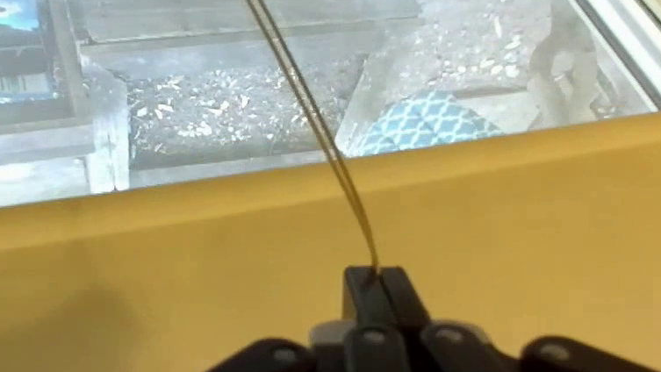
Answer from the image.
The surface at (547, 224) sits 36.0 cm from the camera.
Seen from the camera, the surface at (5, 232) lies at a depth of 27.2 cm.
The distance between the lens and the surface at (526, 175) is 37.0 cm.
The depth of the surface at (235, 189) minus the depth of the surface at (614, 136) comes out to -8.7 cm.
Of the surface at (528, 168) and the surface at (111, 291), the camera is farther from the surface at (528, 168).
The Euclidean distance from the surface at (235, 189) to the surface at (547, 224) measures 17.0 cm.
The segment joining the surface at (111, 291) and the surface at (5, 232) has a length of 5.4 cm.
